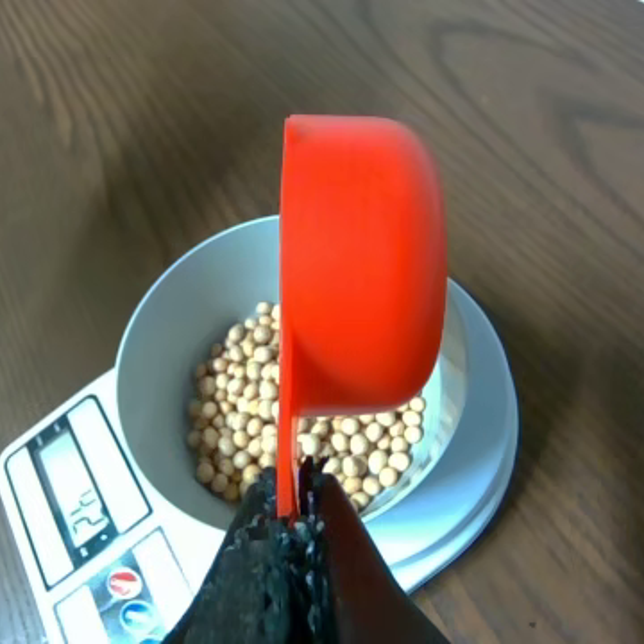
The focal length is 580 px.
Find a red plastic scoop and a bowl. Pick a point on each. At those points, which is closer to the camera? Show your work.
Red plastic scoop: pixel (360, 199), depth ≈ 9.8 cm
Bowl: pixel (204, 294), depth ≈ 23.3 cm
Depths: 9.8 < 23.3
Closer to the camera: red plastic scoop
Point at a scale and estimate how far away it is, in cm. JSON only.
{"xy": [117, 553], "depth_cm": 23.7}
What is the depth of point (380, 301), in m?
0.096
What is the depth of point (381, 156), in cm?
10.2
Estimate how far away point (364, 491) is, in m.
0.202
